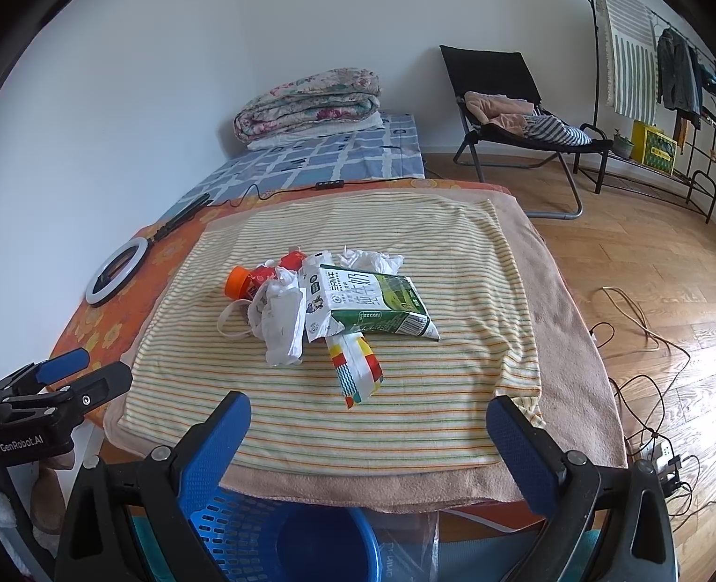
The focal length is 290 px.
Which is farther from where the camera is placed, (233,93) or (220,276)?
(233,93)

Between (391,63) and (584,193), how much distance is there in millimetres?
1364

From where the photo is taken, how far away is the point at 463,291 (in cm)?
34.9

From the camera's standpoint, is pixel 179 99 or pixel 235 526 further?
pixel 179 99

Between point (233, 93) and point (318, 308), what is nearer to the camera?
point (318, 308)

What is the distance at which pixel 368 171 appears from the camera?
77.1cm

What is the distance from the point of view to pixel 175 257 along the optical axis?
57.6 cm

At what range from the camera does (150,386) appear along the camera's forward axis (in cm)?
30.4

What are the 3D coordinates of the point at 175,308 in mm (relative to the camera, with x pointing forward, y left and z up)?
(410, 305, -25)

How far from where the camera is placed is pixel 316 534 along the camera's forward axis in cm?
37.9

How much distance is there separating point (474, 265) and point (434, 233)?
0.305 ft

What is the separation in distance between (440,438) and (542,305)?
8.81 inches

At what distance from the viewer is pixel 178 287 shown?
0.453 m

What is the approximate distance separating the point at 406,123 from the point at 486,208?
1057 millimetres

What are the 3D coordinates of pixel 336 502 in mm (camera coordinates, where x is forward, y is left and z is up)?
(200, 20, -183)

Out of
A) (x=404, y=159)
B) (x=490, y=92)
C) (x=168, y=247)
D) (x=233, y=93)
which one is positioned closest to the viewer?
(x=168, y=247)

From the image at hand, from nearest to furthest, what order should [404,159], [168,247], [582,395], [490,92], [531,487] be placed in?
1. [531,487]
2. [582,395]
3. [168,247]
4. [404,159]
5. [490,92]

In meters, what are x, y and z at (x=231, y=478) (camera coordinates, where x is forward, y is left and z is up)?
(0.220, 0.127, -0.182)

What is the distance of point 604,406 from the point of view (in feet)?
0.673

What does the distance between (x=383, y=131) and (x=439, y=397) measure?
4.088 ft

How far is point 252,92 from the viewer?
4.895 feet

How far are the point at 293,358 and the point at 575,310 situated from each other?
0.350 metres

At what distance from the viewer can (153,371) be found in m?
0.321
